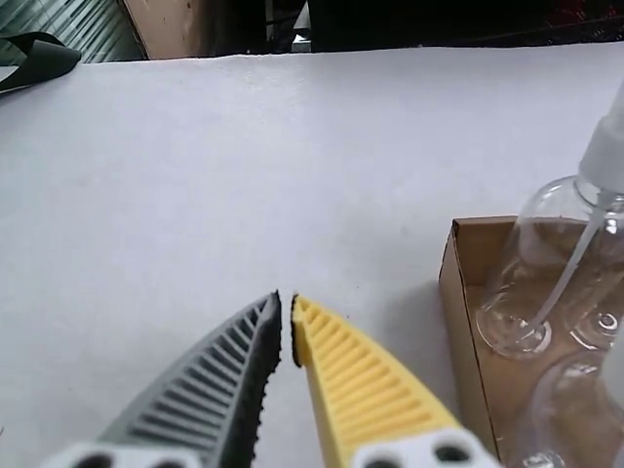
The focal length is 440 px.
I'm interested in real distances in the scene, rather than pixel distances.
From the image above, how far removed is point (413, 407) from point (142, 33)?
1.000 m

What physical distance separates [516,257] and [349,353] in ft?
0.372

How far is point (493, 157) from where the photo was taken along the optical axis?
316mm

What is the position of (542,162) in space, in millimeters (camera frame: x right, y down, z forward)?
(162, -52, 309)

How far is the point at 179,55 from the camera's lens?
40.69 inches

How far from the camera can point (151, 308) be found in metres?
0.253

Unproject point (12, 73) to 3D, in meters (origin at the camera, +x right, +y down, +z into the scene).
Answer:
(-0.280, -0.152, 0.411)

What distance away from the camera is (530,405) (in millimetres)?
204

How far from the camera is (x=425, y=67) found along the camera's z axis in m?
0.399

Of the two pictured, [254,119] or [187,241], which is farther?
[254,119]

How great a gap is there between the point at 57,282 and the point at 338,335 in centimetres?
22.3

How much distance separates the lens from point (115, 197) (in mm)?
314

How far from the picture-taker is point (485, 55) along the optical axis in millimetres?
407

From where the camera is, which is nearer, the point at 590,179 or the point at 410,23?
the point at 590,179

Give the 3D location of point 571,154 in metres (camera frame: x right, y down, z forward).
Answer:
(0.185, -0.058, 0.313)

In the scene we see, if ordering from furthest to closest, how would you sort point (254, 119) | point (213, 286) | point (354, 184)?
point (254, 119) → point (354, 184) → point (213, 286)

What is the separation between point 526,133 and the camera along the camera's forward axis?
1.086 feet

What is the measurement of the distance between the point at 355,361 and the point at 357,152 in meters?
0.243

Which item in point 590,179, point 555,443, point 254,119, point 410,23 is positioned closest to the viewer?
point 590,179

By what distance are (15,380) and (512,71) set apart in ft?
1.399

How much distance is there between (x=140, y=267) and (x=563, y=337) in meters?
0.238

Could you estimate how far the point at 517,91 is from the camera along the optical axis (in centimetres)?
36.7

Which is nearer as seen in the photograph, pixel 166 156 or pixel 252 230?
pixel 252 230
